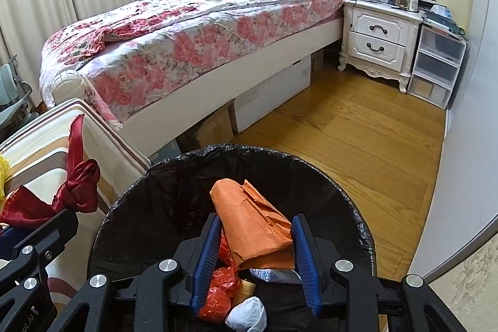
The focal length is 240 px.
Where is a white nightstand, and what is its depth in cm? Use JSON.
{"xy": [380, 35], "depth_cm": 122.8}
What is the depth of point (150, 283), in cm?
6.5
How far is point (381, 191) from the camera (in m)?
0.866
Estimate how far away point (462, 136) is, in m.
0.683
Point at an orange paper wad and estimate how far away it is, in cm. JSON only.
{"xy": [257, 232], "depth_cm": 10.5}
